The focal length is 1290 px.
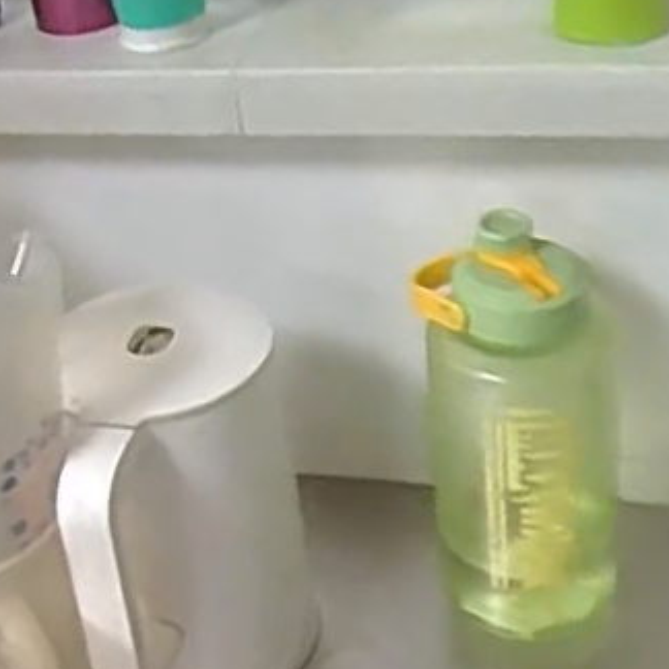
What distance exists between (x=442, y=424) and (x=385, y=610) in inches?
7.16

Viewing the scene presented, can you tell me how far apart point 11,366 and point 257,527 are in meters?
0.208

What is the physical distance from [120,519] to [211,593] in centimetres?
10.8

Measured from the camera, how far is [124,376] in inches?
29.34

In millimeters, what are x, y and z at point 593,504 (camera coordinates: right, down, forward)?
(162, 106, 835)

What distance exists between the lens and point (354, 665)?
2.908 ft

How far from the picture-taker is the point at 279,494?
80.1cm

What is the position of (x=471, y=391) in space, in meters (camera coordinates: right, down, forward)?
(0.079, 0.032, 0.763)

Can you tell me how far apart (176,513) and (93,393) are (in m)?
0.082

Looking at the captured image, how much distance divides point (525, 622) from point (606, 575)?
0.202 ft

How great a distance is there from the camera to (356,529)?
90.2 centimetres

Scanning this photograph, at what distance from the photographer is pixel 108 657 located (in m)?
0.713

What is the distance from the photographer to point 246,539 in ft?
2.581

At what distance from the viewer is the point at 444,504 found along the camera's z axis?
834 mm

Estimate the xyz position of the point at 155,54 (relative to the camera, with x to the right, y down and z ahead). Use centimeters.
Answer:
(-11.5, -18.1, 82.0)

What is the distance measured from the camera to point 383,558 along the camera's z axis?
0.914 m

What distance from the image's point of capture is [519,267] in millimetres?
746

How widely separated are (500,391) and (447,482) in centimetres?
8.8
